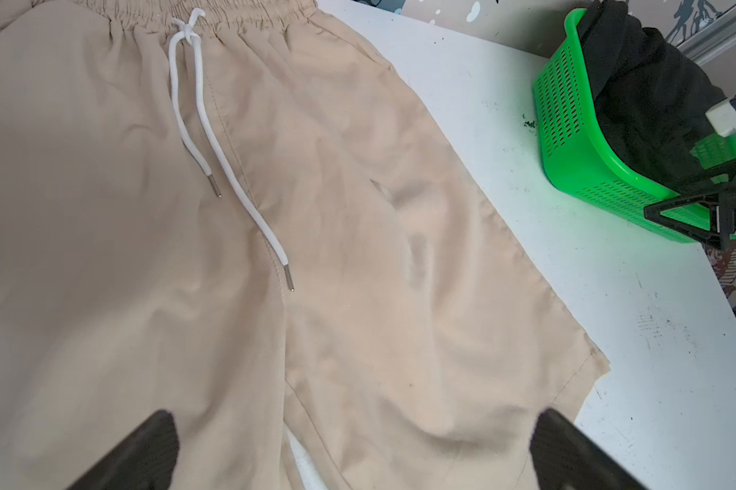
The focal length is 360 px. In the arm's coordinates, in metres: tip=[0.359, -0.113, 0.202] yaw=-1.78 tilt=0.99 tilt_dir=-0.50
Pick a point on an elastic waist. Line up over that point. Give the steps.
Elastic waist: pixel (128, 2)
Where the gripper would land: (238, 419)
Gap right in the image ≈ -0.142 m
Gap up in the image ≈ 0.317 m
Image right, in the arm's axes = (cos(yaw), sin(yaw)) = (cos(-1.78), sin(-1.78)) = (-0.208, -0.978)
Image up, in the arm's axes = (-sin(yaw), cos(yaw)) = (0.978, -0.208)
Move = gap right × image right + gap up × image up = -0.142 × (-0.208, -0.978) + 0.317 × (0.978, -0.208) = (0.340, 0.073) m
Target = tip + move = (0.359, -0.113) + (0.340, 0.073) = (0.699, -0.040) m
Distance to move = √(0.340² + 0.073²) = 0.348 m
Lined up already (within 0.02 m)? 0.348 ≥ 0.02, so no
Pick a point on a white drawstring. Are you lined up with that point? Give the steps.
White drawstring: pixel (185, 27)
Where the gripper would land: (238, 419)
Gap right in the image ≈ -0.093 m
Gap up in the image ≈ 0.311 m
Image right, in the arm's axes = (cos(yaw), sin(yaw)) = (cos(-1.78), sin(-1.78)) = (-0.208, -0.978)
Image up, in the arm's axes = (-sin(yaw), cos(yaw)) = (0.978, -0.208)
Move = gap right × image right + gap up × image up = -0.093 × (-0.208, -0.978) + 0.311 × (0.978, -0.208) = (0.324, 0.026) m
Target = tip + move = (0.359, -0.113) + (0.324, 0.026) = (0.683, -0.087) m
Distance to move = √(0.324² + 0.026²) = 0.325 m
Lined up (within 0.02 m)? 0.325 ≥ 0.02, so no
